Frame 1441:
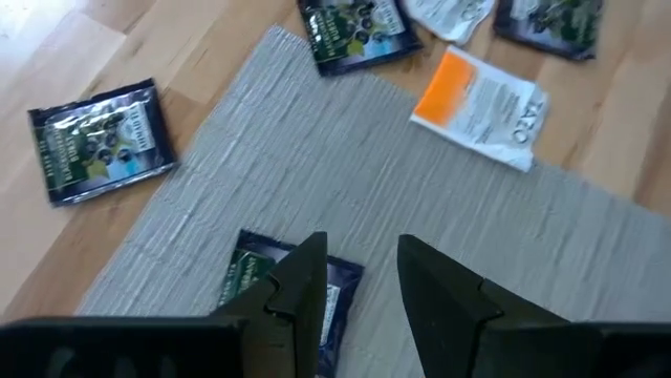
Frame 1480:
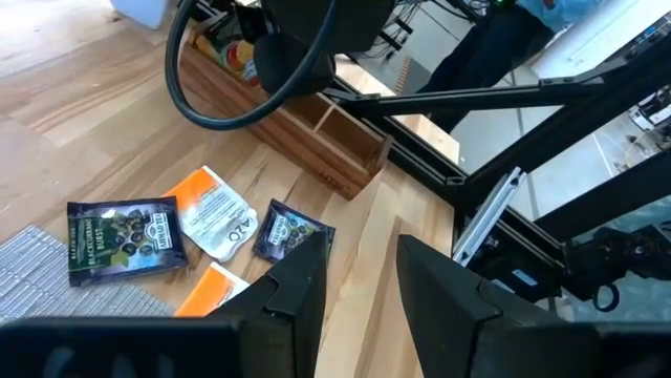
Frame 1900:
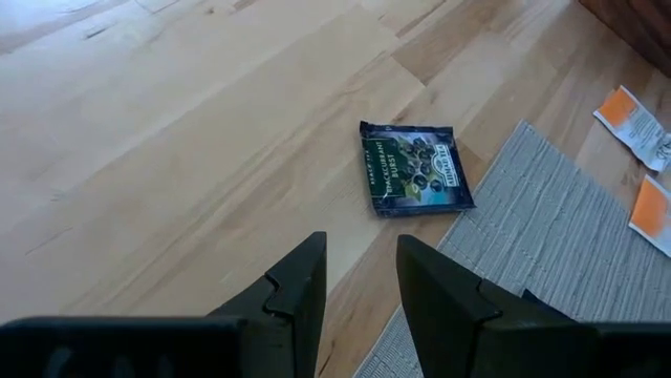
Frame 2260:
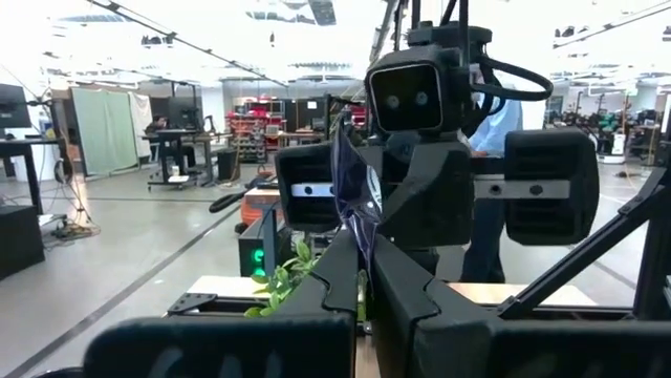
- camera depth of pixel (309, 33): 5333 mm
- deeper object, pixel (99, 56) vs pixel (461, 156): Pixel (99, 56)
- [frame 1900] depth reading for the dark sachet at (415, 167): 227 mm
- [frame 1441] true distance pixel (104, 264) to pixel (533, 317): 219 mm
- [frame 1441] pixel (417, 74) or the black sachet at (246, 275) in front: The black sachet at (246, 275)
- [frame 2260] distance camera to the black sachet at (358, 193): 111 mm
